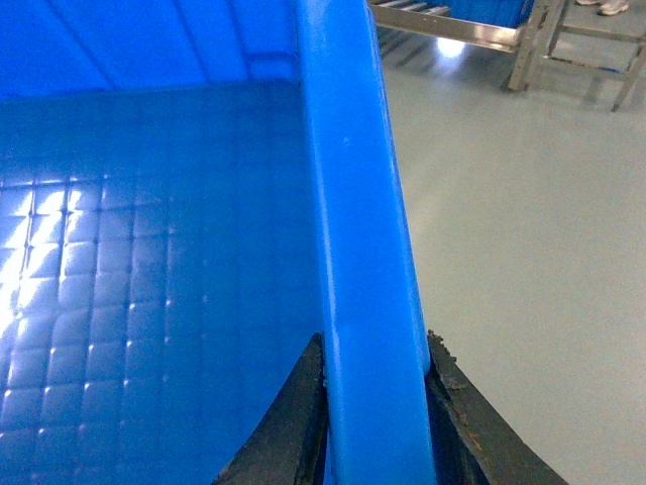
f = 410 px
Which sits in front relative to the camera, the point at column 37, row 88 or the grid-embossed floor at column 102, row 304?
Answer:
grid-embossed floor at column 102, row 304
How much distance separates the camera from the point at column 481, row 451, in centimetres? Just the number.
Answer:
6.2
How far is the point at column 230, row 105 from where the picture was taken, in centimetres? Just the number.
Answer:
25.9
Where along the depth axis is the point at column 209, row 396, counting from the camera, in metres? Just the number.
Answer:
0.211
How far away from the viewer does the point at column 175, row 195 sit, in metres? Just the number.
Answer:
0.247
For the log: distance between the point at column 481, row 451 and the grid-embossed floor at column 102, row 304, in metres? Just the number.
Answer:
0.226
